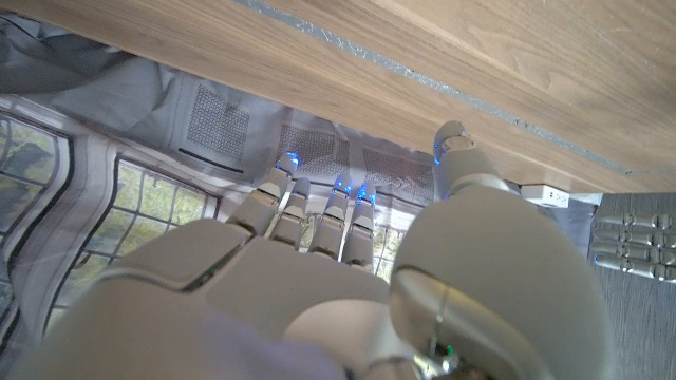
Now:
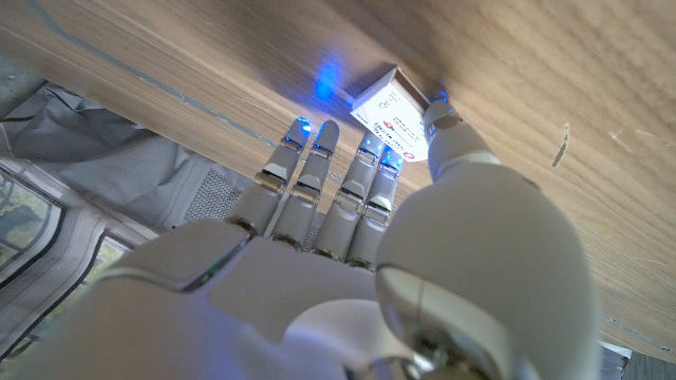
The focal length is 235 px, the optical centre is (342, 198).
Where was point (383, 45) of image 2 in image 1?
out of view
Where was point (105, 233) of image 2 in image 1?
[118, 157]
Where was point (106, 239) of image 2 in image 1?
[121, 162]
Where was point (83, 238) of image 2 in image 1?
[99, 165]
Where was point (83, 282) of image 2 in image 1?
[114, 207]
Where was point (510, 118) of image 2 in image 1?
out of view
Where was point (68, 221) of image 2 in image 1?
[78, 150]
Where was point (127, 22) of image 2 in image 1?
out of view
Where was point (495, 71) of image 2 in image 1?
out of view
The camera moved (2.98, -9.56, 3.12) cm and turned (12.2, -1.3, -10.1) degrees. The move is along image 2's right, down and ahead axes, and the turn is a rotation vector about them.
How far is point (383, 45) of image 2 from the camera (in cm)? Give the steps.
In image 1: out of view, so can't triangulate
Depth ≈ 11.7 cm
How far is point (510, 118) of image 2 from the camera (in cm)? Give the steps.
In image 1: out of view, so can't triangulate
Depth ≈ 12.6 cm
